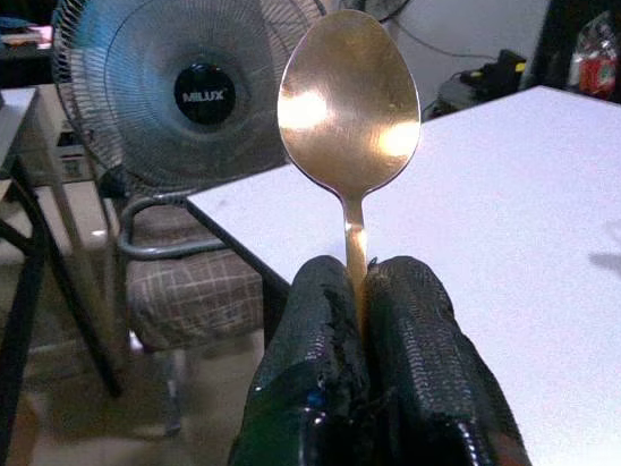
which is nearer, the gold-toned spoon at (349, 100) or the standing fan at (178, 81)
the gold-toned spoon
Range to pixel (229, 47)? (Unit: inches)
28.4 inches
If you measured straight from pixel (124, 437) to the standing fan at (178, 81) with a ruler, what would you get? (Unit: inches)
27.9 inches
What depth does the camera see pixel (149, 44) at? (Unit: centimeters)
69.6 centimeters
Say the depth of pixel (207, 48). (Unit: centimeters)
71.2 centimeters
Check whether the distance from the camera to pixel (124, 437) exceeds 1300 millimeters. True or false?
false
